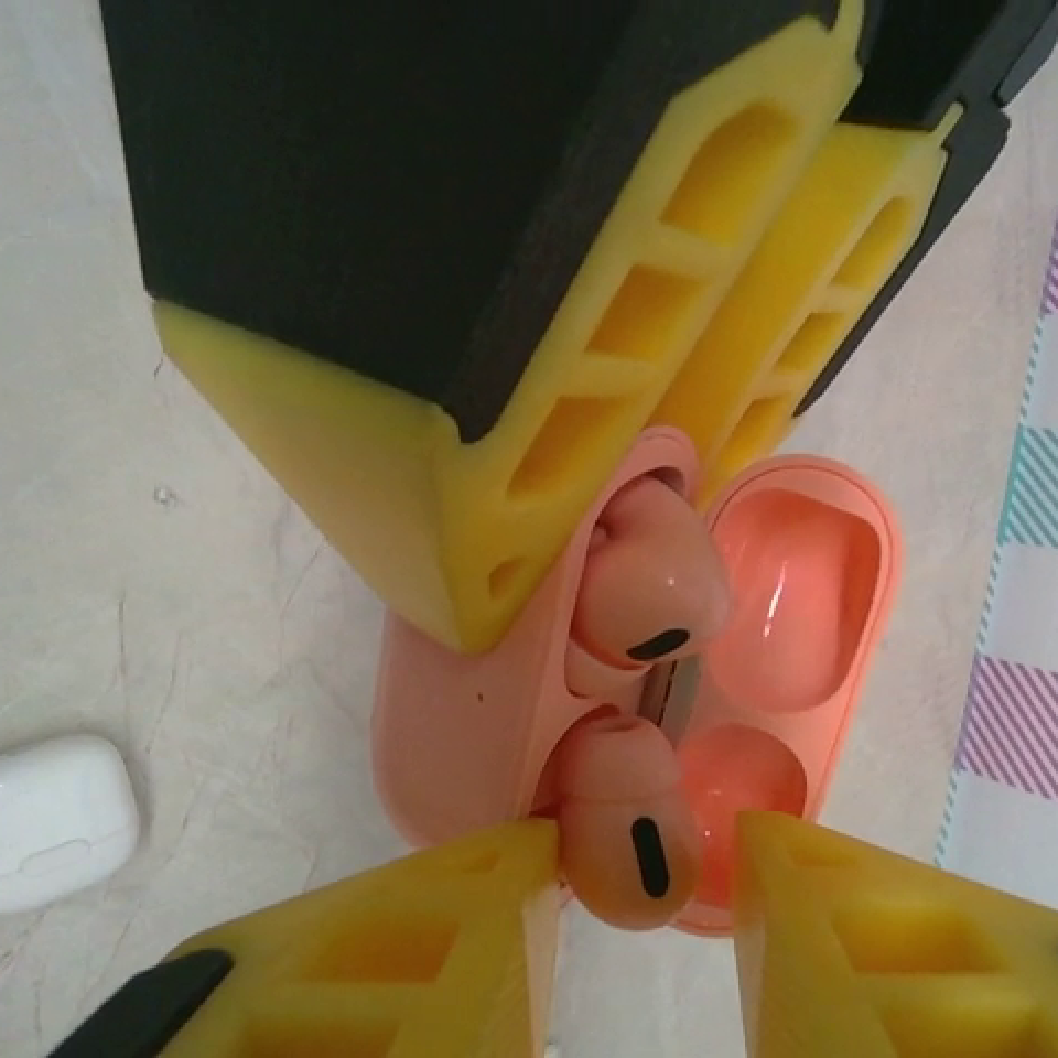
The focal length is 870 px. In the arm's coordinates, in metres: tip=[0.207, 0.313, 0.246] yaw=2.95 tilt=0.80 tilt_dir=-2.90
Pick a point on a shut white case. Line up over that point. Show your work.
Shut white case: at (38, 821)
Where the gripper would land: (640, 858)
Offset right in the image ≈ -0.029 m
Offset up in the image ≈ -0.067 m (as if seen from straight overhead; perspective puts the point's pixel above the landing spot)
Image right, in the arm's axes = (cos(yaw), sin(yaw)) = (cos(2.95), sin(2.95)) = (-0.982, 0.190)
Image up, in the arm's axes = (-sin(yaw), cos(yaw)) = (-0.190, -0.982)
Move = offset right × image right + offset up × image up = -0.029 × (-0.982, 0.190) + (-0.067) × (-0.190, -0.982) = (0.041, 0.060) m
Target = tip + move = (0.207, 0.313) + (0.041, 0.060) = (0.248, 0.373) m
Length of the move = √(0.041² + 0.060²) = 0.073 m
Lined up before moving (within 0.02 m)? 0.073 ≥ 0.02, so no
